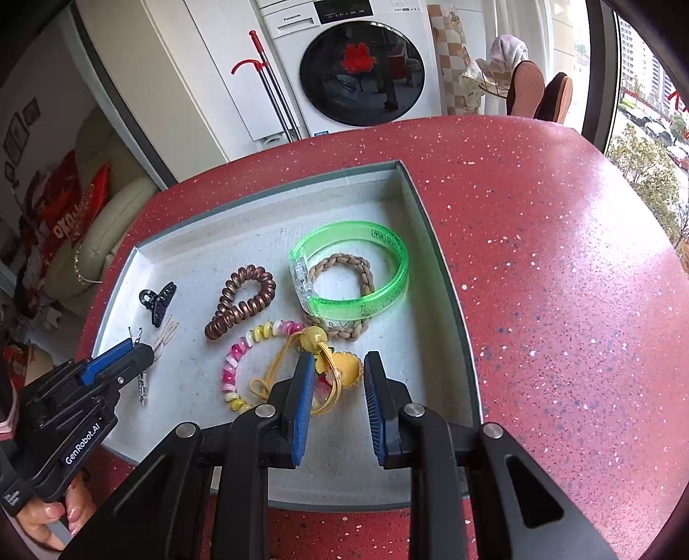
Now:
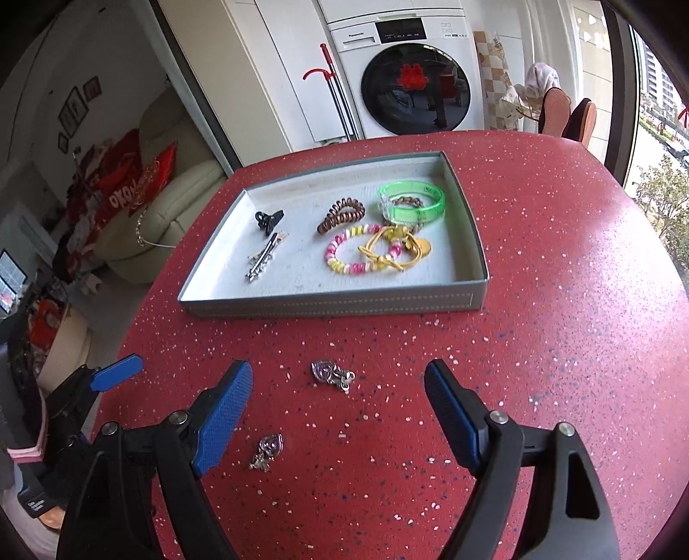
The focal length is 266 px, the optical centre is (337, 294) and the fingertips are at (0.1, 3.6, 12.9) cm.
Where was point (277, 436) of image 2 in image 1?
out of view
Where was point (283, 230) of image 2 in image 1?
[174, 315]
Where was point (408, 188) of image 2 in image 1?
[345, 234]
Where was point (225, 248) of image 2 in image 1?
[121, 332]
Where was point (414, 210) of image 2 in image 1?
[355, 299]
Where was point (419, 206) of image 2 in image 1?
[364, 279]
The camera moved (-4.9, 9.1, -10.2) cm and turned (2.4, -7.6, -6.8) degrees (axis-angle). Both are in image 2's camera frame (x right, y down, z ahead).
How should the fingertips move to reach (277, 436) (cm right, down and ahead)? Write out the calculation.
Match in image 1: out of view, so can't triangulate
Estimated depth ≈ 16.8 cm
Right of the camera ≈ -4.3 cm
Down from the camera ≈ 10.2 cm
Offset = (right, down, depth) - fingertips = (-4.3, 10.2, 16.8) - (0.1, 3.6, 12.9) = (-4.4, 6.6, 3.9) cm
Would the fingertips close on that exact spot? no
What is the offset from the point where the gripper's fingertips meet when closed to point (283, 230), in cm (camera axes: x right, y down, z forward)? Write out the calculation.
Match in image 1: (174, 315)
Lens distortion: large, but it mostly cancels out here
With the camera's turn undone = (174, 315) rotated by (-2.4, 7.6, 6.8) degrees = (217, 308)
Shift in y = 308 - 230 = 78 px
Pixels from centre = 308 - 294 = 14 px
Depth = (focal length · move down - pixels from centre · move ahead) / shift = (266 · 9.1 - 14 · (-10.2)) / 78 = (2420.6 - (-142.8)) / 78 = 2563.4 / 78 = 32.9 cm
Right of the camera ≈ -6.9 cm
Down from the camera ≈ -8.2 cm
Offset = (right, down, depth) - fingertips = (-6.9, -8.2, 32.9) - (0.1, 3.6, 12.9) = (-7.0, -11.8, 20.0) cm
Would the fingertips close on that exact spot? no
